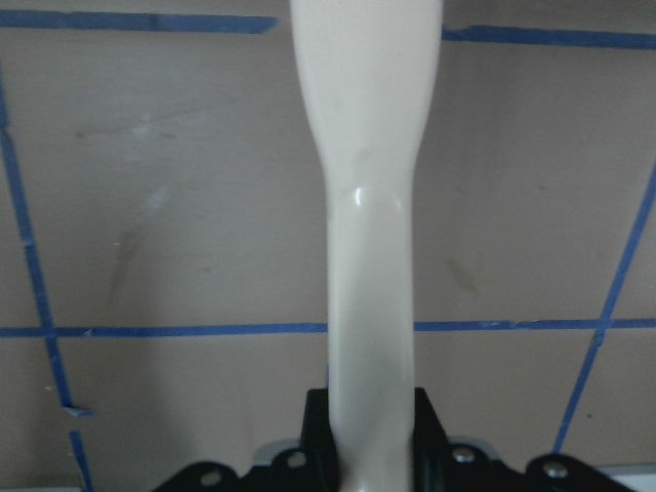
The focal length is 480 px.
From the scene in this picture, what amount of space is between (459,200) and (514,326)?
13.1 centimetres

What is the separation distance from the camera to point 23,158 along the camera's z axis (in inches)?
13.01

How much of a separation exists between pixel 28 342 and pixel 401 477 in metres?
0.375

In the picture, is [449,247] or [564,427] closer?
[449,247]

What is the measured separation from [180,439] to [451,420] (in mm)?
254

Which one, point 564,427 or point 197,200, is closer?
point 197,200

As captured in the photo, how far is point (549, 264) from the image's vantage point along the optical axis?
1.283 ft

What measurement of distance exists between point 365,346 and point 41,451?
0.447 meters

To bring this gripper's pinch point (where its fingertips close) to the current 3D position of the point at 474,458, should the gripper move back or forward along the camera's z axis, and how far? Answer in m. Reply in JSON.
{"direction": "back", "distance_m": 0.049}

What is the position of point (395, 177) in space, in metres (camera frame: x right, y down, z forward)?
(0.017, -0.018, 0.125)

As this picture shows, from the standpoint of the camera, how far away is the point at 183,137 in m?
0.331

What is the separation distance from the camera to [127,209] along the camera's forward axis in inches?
13.77

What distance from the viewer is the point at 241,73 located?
1.039ft

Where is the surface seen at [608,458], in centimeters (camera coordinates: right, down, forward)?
(28.7, 21.9, 48.8)

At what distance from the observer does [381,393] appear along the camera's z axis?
126mm

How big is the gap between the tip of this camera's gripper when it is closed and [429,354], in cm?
27.4

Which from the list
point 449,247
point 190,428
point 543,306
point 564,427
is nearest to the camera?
point 449,247

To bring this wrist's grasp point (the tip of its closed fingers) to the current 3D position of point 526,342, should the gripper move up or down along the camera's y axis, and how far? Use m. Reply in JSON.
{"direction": "down", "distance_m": 0.028}

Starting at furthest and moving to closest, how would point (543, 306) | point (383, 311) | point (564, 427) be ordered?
point (564, 427)
point (543, 306)
point (383, 311)

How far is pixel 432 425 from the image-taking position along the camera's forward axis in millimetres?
130

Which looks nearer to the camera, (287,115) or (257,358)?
(287,115)

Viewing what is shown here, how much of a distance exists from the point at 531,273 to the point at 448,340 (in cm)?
9.0

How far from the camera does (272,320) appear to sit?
396 millimetres

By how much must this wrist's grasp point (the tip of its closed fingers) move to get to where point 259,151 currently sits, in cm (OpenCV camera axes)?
(-6.2, -12.5, 17.8)

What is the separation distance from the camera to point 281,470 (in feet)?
0.357

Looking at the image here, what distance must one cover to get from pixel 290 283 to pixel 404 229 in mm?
264

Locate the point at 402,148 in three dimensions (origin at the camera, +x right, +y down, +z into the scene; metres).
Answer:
(0.019, -0.026, 0.124)
